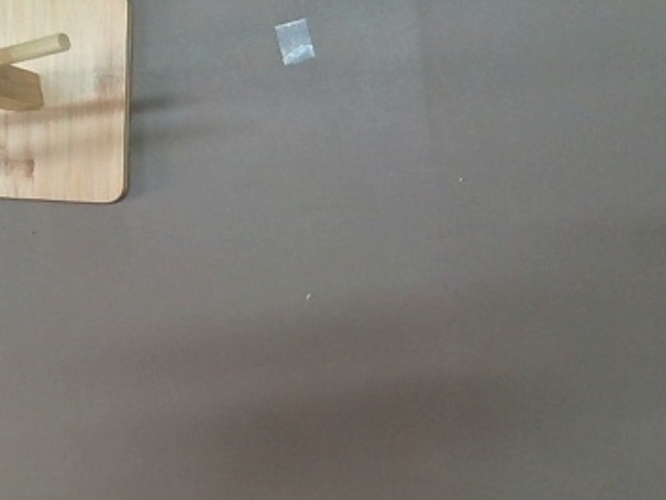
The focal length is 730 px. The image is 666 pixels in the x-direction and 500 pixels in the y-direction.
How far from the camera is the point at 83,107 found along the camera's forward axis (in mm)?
543

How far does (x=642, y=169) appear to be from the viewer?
0.555 m

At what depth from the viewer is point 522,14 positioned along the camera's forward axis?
54.2 centimetres

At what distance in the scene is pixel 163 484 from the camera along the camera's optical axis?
581 mm

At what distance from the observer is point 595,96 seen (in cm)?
54.9

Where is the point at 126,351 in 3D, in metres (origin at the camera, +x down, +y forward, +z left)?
(0.080, 0.569, 0.165)

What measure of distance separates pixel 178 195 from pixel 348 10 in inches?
7.45

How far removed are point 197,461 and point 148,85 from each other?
0.300 meters

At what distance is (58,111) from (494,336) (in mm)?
377

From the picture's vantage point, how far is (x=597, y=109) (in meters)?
0.550

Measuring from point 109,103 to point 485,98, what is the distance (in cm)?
28.3

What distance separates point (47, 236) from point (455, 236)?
31.7cm

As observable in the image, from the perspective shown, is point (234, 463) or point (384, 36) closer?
point (384, 36)

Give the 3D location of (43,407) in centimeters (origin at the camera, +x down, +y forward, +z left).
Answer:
(12.8, 57.3, 23.5)

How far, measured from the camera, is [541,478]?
0.581 metres

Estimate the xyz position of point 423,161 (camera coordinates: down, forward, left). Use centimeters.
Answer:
(-6.6, 55.4, -6.8)

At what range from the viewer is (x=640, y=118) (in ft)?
1.808

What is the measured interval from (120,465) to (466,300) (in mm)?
307

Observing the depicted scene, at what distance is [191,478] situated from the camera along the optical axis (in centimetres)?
58.0
